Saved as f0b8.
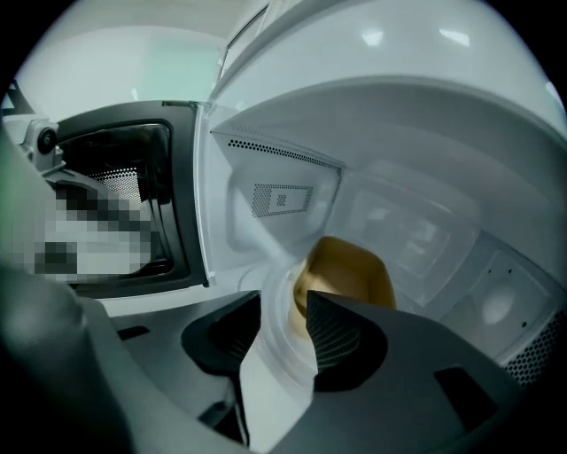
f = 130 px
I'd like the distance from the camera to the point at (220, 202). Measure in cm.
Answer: 14 cm
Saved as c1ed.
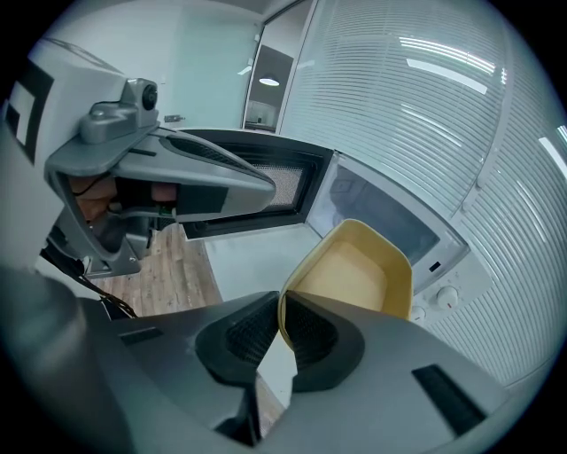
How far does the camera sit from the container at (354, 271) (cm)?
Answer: 16 cm
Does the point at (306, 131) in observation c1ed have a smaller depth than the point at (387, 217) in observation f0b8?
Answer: no
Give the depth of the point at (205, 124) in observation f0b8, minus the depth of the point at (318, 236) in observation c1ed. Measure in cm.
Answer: -33 cm
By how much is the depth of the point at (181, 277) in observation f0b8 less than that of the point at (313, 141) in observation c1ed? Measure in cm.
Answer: 54 cm
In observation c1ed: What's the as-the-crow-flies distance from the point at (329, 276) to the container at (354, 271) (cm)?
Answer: 4 cm
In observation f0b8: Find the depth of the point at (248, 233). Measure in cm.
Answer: 21 cm
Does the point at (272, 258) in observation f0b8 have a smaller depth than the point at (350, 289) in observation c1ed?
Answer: no
